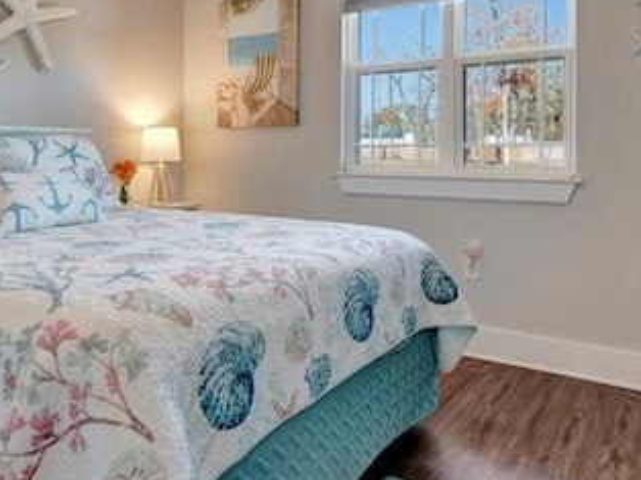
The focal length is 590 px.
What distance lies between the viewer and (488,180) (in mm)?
2913

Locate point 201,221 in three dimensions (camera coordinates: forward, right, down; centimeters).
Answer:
(231, -47, -8)

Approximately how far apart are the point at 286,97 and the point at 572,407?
2119mm

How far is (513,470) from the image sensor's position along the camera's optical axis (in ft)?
6.68

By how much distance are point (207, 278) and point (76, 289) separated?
28cm

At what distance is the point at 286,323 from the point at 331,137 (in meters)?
2.11

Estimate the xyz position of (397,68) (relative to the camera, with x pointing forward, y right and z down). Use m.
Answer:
(3.18, 0.42, -0.95)

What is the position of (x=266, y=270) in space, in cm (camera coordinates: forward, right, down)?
(148, -14, 7)

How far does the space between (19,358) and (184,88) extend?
313 centimetres

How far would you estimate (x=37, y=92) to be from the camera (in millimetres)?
3020

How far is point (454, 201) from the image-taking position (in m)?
3.06

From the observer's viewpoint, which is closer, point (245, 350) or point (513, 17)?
point (245, 350)

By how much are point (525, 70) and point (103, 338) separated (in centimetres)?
248

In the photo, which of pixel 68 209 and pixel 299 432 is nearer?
pixel 299 432

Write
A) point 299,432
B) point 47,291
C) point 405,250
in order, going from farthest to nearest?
point 405,250
point 299,432
point 47,291

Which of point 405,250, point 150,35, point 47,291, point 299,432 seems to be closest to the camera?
point 47,291

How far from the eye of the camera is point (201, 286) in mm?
1307

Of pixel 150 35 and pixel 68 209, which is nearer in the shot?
pixel 68 209

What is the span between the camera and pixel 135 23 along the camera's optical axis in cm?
350

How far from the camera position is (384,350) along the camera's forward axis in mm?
1849

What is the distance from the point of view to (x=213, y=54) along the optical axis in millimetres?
3733

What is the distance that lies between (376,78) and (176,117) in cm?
145

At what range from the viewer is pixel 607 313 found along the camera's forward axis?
2.76 metres
